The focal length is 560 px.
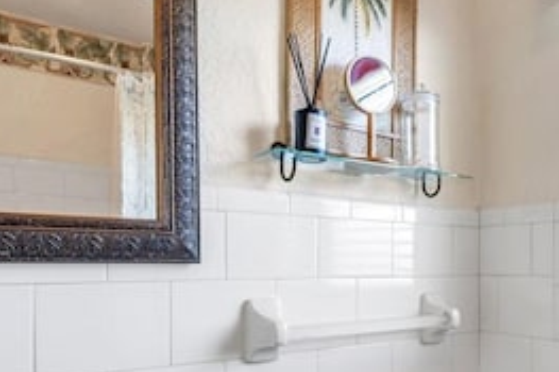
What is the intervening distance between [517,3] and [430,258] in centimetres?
70

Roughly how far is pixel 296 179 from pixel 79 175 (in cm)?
41

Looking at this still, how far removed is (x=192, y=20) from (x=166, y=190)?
32 cm

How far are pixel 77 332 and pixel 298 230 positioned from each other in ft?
1.50

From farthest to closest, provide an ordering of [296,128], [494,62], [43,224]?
[494,62]
[296,128]
[43,224]

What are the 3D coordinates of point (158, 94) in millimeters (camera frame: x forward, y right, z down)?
(1094, -199, -151)

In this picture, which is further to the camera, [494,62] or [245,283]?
[494,62]

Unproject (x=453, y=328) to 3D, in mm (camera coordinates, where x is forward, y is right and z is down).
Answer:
(1278, 427, 346)

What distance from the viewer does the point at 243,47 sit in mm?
1215

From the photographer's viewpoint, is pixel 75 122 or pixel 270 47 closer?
pixel 75 122

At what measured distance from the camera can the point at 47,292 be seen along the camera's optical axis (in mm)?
971

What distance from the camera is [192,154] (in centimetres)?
110

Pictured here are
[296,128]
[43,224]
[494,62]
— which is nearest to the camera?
[43,224]

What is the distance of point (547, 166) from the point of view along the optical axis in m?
1.30

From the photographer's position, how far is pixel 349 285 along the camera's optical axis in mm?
1244

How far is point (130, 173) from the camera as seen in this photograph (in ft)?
3.48

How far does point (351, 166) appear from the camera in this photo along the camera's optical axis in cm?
126

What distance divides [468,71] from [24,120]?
1076 millimetres

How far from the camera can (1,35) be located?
1.04 metres

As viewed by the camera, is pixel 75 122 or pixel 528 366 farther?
pixel 528 366

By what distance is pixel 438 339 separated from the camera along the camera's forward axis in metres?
1.33

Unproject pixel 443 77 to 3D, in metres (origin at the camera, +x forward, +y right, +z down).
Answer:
(1.49, 0.44, -0.28)

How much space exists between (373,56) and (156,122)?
550mm
